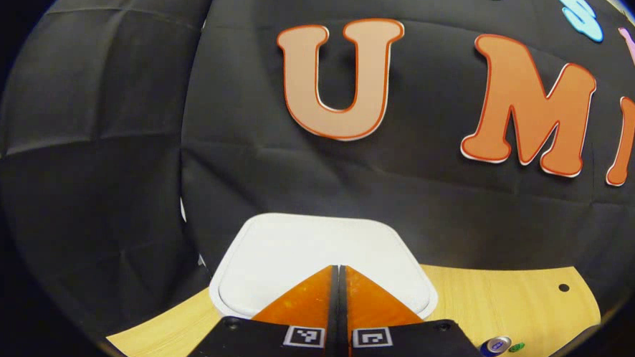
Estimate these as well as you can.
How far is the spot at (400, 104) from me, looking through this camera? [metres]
0.467

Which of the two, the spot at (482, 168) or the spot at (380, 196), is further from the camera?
spot at (380, 196)

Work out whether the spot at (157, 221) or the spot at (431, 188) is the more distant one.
spot at (157, 221)

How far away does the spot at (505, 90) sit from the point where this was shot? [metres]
0.342

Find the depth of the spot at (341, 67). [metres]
0.499

